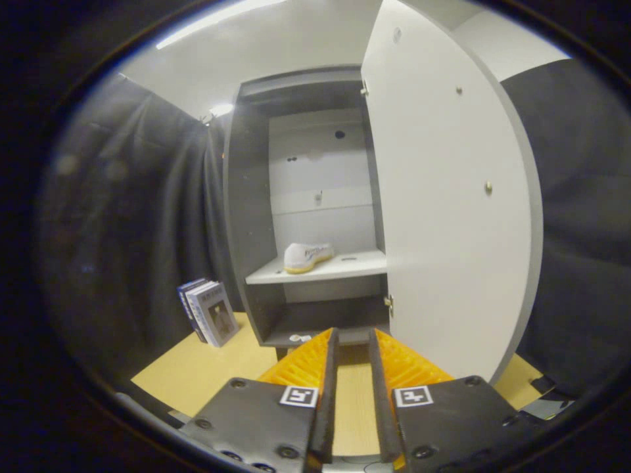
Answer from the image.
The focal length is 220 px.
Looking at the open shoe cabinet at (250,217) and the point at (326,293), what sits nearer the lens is the open shoe cabinet at (250,217).
